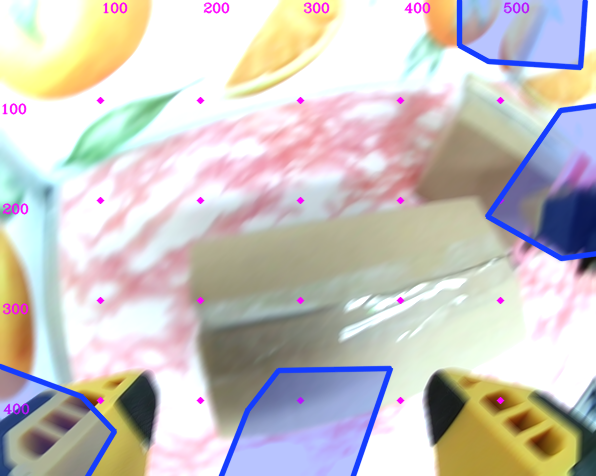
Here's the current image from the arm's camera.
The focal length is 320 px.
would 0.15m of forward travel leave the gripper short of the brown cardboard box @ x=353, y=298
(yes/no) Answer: No.
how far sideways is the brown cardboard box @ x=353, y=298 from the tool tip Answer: Right 0.047m.
